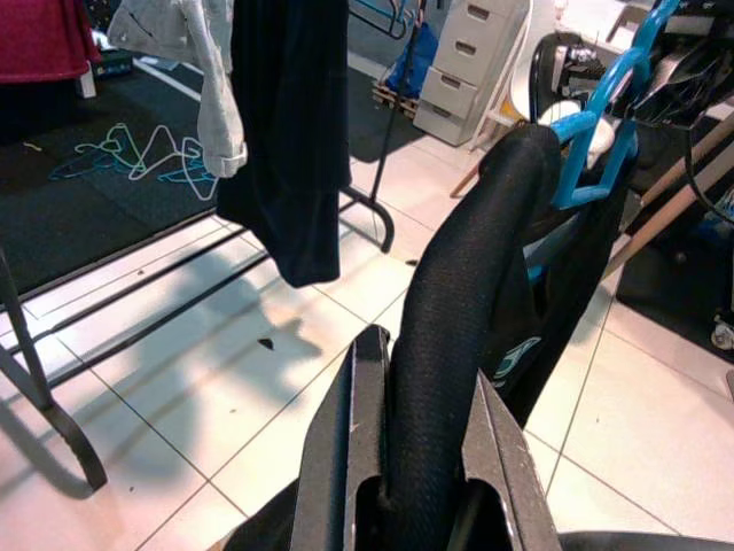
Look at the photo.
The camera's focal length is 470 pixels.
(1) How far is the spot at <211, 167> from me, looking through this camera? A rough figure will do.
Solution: Roughly 68 cm.
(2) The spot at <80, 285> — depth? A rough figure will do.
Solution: Roughly 114 cm.
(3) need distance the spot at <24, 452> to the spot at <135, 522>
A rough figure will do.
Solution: Roughly 25 cm.
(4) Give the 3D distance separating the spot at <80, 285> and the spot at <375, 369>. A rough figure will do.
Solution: Roughly 127 cm.
